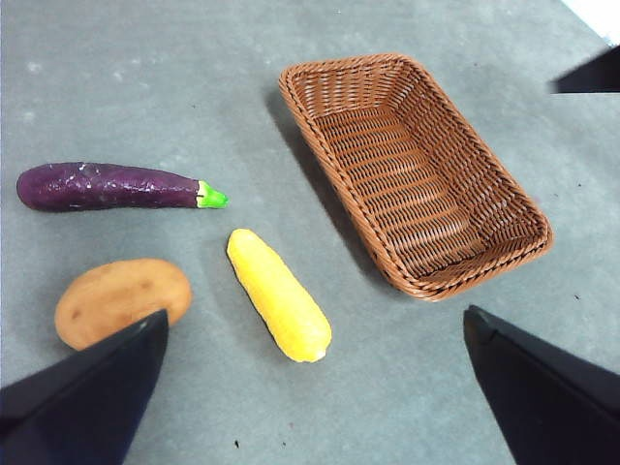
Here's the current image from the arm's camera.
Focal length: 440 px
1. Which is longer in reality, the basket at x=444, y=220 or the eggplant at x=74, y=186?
The basket
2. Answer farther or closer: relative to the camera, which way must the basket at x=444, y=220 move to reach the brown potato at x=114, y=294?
Closer
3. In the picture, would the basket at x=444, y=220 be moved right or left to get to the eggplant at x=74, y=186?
Left
